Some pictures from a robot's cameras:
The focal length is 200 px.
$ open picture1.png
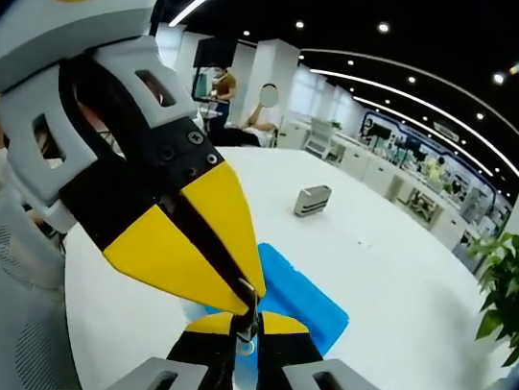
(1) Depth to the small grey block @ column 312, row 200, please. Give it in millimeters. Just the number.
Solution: 503
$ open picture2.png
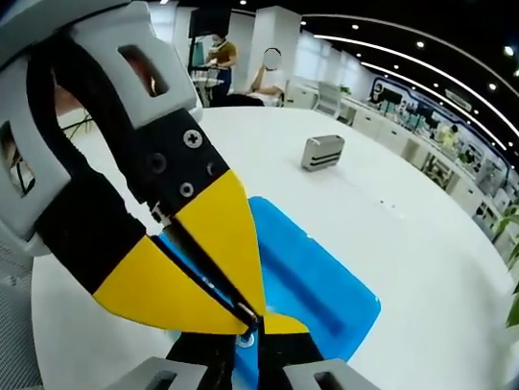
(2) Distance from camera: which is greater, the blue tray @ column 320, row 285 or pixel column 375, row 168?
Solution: pixel column 375, row 168
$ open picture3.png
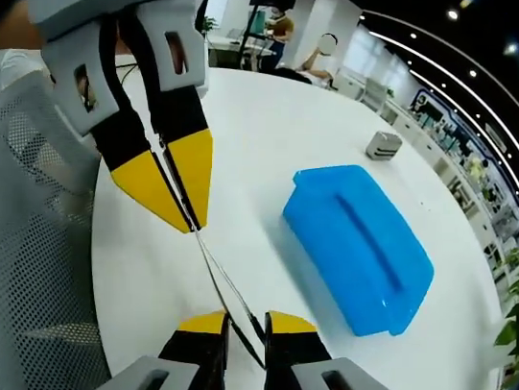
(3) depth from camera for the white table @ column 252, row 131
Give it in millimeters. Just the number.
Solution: 328
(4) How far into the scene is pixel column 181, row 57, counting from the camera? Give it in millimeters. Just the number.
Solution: 73
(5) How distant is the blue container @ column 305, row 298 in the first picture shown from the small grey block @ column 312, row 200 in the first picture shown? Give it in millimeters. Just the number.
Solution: 292
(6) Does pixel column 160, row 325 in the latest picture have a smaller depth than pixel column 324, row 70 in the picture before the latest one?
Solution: yes
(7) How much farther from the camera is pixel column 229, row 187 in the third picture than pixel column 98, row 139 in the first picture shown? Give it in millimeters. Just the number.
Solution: 180
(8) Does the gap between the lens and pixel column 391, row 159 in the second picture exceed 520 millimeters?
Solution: yes
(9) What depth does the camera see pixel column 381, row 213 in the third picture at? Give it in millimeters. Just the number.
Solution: 223
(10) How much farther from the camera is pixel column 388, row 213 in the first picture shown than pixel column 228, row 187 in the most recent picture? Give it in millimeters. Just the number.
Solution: 485
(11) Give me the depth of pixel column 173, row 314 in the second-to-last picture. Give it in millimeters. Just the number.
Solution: 46
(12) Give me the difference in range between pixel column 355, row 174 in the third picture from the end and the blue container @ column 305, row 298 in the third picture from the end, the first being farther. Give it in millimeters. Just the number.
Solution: 2485
